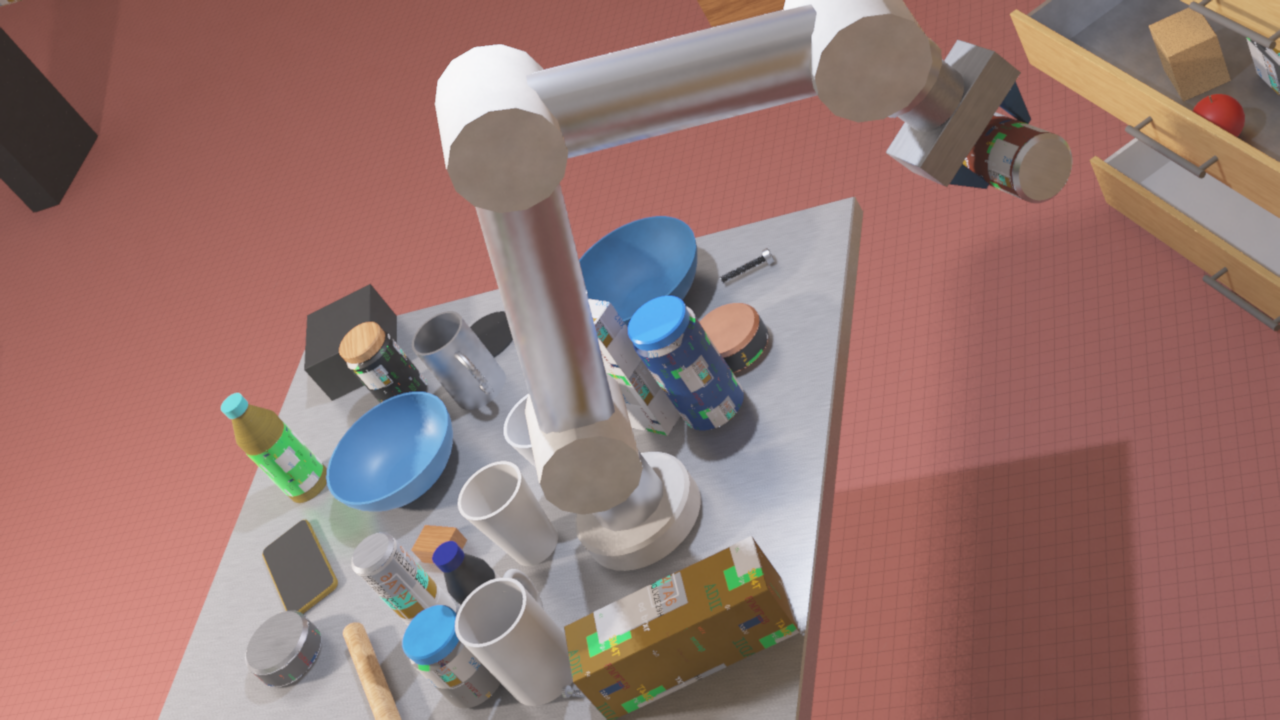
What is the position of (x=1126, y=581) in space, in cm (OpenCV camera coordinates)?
(64.7, 29.5, 221.0)

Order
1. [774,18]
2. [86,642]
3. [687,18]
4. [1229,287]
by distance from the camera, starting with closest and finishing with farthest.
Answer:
[774,18], [1229,287], [86,642], [687,18]

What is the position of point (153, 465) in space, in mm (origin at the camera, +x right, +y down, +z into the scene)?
(-1030, 223, 3520)

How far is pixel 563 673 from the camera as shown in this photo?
1.666 metres

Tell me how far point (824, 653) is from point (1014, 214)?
867 mm

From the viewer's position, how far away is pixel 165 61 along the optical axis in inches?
196.10

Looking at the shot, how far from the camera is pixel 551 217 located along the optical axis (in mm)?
1488

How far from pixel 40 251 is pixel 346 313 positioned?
2.607 meters

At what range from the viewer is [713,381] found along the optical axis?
1785 mm

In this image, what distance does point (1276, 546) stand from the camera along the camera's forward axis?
7.022 feet

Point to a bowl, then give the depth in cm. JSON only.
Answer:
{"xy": [641, 264], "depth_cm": 207.0}

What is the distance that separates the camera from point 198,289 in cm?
394.2

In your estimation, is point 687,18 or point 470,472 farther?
point 687,18

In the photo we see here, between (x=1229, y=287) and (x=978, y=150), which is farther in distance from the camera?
(x=1229, y=287)

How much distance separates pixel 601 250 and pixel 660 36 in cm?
175.5

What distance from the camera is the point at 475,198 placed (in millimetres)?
1431

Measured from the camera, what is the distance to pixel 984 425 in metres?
2.509

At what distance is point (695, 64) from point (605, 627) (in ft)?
1.795
